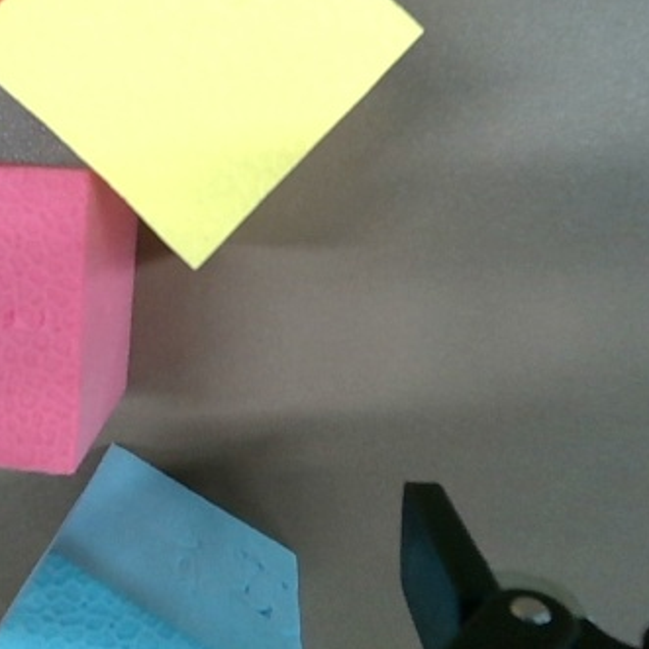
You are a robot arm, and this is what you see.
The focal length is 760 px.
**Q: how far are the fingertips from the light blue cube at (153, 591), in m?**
0.015 meters

